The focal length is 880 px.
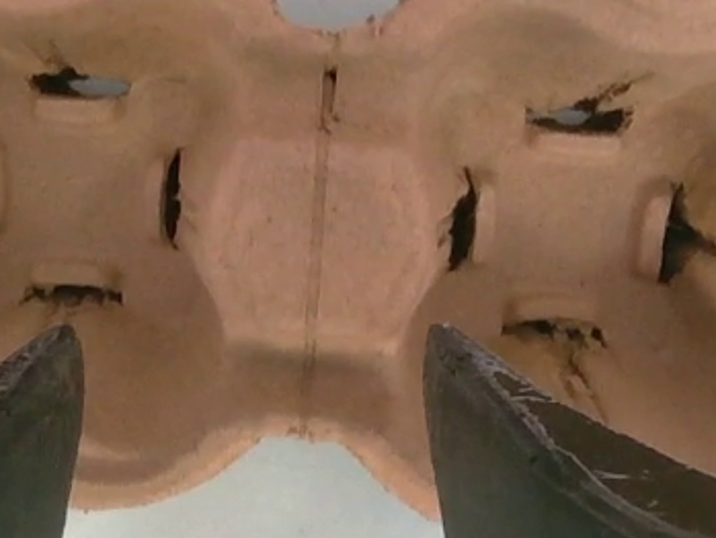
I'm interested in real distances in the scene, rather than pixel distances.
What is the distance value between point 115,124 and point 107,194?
0.01 metres

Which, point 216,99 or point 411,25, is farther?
point 216,99

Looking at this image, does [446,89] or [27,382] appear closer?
[27,382]

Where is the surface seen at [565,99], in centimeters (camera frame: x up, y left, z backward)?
(3.5, -4.1, -18.4)

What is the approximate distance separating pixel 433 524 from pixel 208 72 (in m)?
0.14

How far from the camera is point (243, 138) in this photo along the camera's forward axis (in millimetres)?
149

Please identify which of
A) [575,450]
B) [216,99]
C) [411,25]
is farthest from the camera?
[216,99]

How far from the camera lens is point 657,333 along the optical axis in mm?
195

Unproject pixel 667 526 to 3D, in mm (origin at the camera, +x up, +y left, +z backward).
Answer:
(-20, -24, -72)

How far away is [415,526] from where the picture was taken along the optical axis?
24.8cm

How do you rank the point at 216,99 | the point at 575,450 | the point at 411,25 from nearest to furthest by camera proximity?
the point at 575,450 < the point at 411,25 < the point at 216,99

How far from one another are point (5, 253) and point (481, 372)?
0.384ft

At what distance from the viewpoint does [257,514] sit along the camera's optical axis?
0.25m

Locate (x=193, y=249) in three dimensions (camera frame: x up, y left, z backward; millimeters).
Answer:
(4, 31, -163)

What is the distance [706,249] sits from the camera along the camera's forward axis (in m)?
0.19

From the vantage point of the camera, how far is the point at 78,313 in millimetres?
186

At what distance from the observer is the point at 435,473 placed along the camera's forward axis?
146 mm

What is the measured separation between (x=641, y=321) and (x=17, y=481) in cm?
13.7

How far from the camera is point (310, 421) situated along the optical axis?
0.513 feet

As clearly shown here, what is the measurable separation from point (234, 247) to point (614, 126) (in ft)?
0.30

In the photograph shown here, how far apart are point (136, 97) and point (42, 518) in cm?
9.4

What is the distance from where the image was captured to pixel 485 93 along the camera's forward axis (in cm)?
18.1

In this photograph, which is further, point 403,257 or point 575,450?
point 403,257
